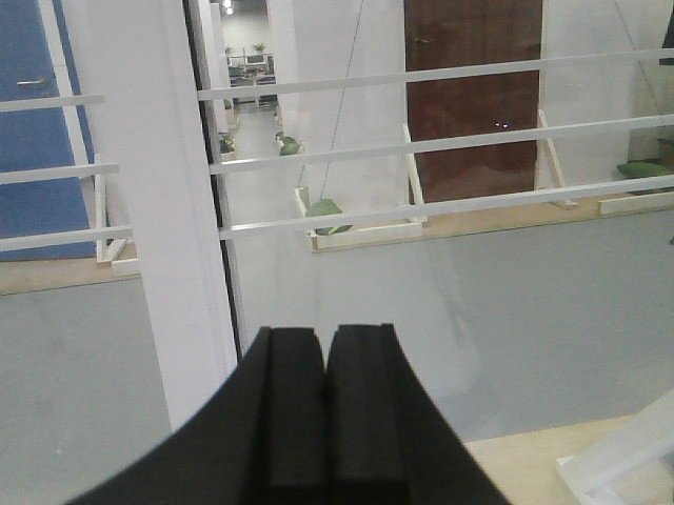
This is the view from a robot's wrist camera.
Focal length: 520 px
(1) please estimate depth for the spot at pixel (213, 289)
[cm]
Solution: 53.2 centimeters.
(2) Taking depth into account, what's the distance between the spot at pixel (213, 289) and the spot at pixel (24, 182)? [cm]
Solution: Around 21.0 centimeters, point to point.
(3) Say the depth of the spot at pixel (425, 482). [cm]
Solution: Roughly 7.0 centimeters from the viewpoint.
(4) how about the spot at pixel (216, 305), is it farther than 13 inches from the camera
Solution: Yes
